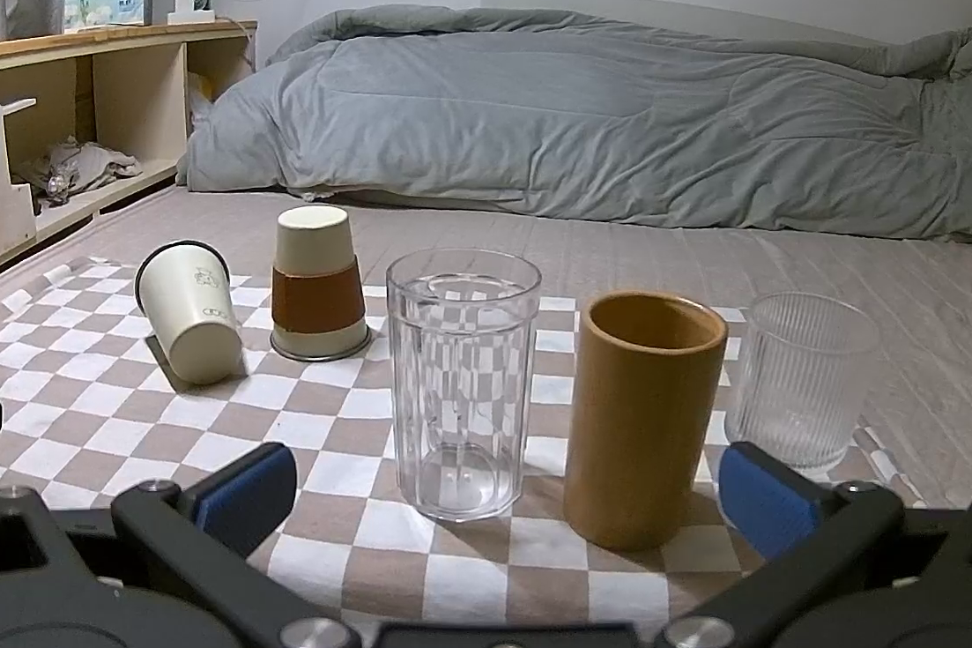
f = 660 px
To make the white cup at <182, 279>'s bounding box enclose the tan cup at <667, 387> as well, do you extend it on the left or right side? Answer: right
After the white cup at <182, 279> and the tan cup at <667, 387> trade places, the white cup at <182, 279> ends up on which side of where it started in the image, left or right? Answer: right
